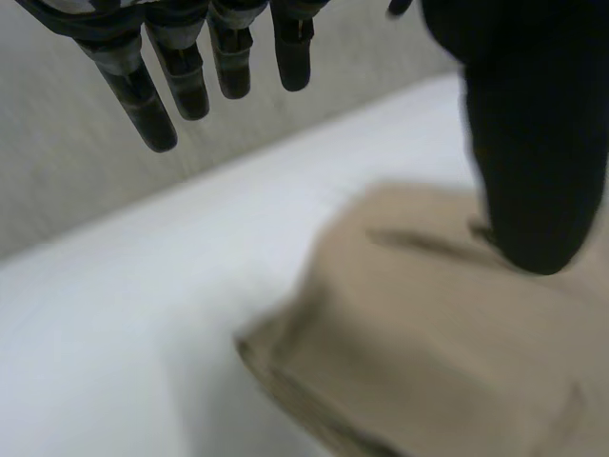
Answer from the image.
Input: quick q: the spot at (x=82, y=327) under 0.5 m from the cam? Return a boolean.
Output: true
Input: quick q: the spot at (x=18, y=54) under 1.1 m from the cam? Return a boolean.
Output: true
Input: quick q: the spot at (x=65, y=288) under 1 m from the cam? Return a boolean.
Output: true
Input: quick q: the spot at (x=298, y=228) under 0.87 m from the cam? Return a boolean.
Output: true
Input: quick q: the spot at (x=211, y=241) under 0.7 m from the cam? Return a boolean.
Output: true
